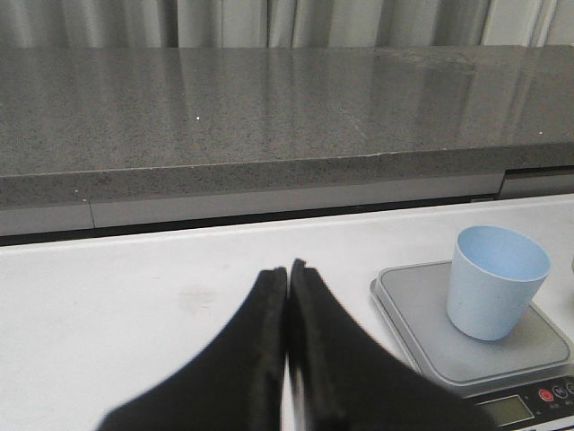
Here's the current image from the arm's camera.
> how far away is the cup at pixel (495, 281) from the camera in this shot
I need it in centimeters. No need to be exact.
Somewhere near 35 cm.
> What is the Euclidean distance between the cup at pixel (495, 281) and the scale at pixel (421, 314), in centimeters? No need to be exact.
Approximately 9 cm.
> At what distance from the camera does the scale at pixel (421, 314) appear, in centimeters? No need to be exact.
The depth is 42 cm.
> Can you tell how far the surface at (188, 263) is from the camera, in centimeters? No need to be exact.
53 cm.
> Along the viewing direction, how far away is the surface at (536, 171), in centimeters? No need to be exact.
69 cm, roughly.
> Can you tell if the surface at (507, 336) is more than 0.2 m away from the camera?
yes
